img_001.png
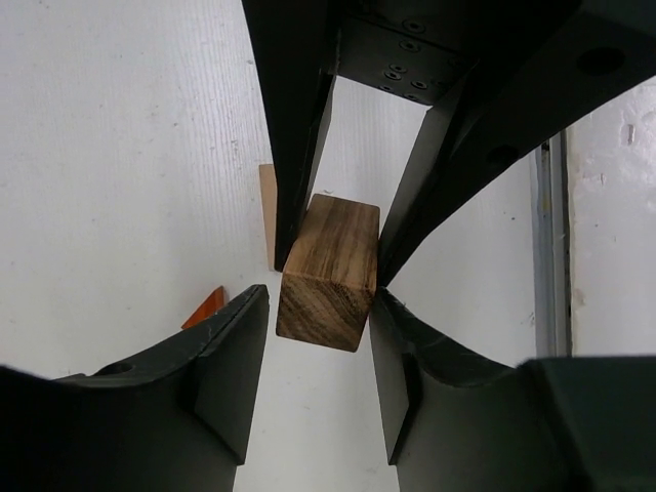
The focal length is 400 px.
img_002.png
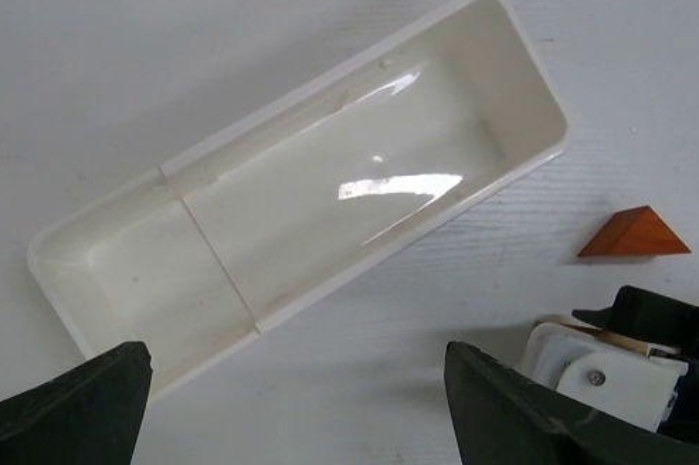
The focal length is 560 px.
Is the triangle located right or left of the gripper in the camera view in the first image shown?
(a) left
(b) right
a

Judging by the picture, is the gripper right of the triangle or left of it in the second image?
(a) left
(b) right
a

